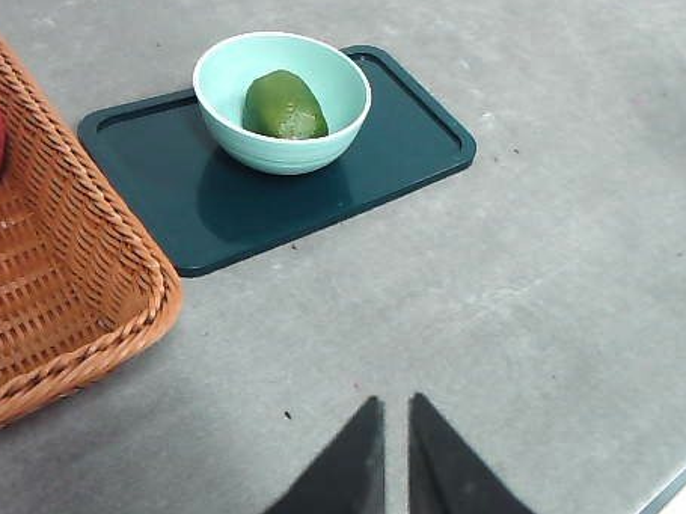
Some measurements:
1. How far away does the spot at column 418, row 14 sit from the point where this was shot? Round it. Answer in a sentence.
Along the camera's viewing axis, the spot at column 418, row 14 is 0.67 m out.
2. Say the depth of the spot at column 154, row 492. Round it. Answer in a sentence.
From the viewpoint of this photo, the spot at column 154, row 492 is 0.35 m away.
3. Can you tell me whether the spot at column 116, row 342 or the spot at column 297, row 407 is closer to the camera? Answer in a sentence.
Looking at the spot at column 116, row 342 and the spot at column 297, row 407, what sits nearer the lens is the spot at column 116, row 342.
4. The spot at column 578, row 232 or the spot at column 493, row 465, which one's closer? Answer in a sentence.
Of the spot at column 493, row 465 and the spot at column 578, row 232, the one in front from the camera's view is the spot at column 493, row 465.
5. Guess how far the spot at column 181, row 434 is from the lens. Round it. Answer in a sentence.
Along the camera's viewing axis, the spot at column 181, row 434 is 0.37 m out.
6. How far are the spot at column 181, row 434 and the spot at column 418, row 14 from each other? Round it. Answer in a sentence.
In the real scene, the spot at column 181, row 434 and the spot at column 418, row 14 are separated by 0.48 m, point to point.
